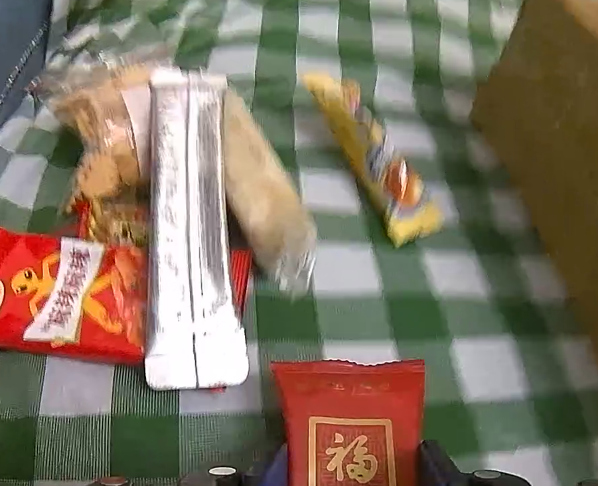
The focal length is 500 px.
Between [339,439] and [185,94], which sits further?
[185,94]

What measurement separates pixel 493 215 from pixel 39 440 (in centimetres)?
28.5

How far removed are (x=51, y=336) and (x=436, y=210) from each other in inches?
8.75

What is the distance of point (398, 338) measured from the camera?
228 mm

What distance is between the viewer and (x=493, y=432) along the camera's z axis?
0.20 meters

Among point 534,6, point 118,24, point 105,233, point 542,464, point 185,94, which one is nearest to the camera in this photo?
point 542,464

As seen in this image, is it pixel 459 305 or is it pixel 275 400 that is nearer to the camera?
pixel 275 400

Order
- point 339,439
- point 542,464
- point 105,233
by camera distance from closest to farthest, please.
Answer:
point 339,439, point 542,464, point 105,233

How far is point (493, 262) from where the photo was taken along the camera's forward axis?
27.5 centimetres

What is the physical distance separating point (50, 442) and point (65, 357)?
39mm

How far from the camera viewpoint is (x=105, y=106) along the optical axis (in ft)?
0.79

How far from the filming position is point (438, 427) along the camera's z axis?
0.20 metres

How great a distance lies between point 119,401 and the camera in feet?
0.61

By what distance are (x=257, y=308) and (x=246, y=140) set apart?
0.271 ft

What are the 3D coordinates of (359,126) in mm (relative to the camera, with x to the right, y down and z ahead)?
(34, -70, 287)

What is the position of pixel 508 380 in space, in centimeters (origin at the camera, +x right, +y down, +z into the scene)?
(10.1, 6.5, 21.8)

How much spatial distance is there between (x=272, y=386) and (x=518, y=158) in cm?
23.3

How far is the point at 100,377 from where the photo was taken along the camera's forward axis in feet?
0.63

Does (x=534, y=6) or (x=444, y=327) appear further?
(x=534, y=6)

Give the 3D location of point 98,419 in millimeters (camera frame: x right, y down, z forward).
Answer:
(-83, 67, 179)

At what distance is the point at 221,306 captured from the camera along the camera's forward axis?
0.663 feet

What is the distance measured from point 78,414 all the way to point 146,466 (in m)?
0.04

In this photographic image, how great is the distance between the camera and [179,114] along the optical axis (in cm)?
24.1
